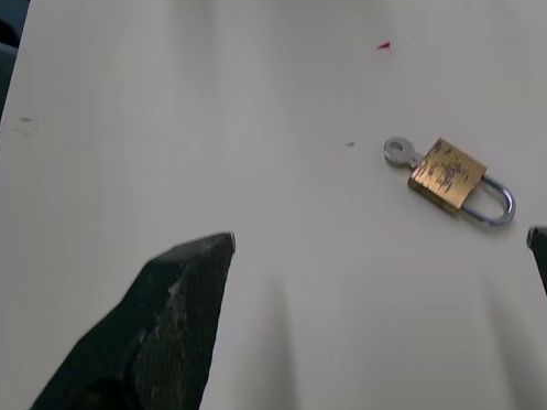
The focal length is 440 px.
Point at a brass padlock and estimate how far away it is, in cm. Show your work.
Location: (446, 175)
Edge pixels: (390, 140), (512, 217)
Size in the image = sqrt((512 - 390)^2 + (217 - 140)^2) = 144 px
Actual size ≈ 5.7 cm
Distance = focal length * actual size / size in the image = 440 * 5.7 / 144 = 17.4 cm
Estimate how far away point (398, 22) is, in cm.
20.9
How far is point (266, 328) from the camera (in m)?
0.15
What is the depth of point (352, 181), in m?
0.17
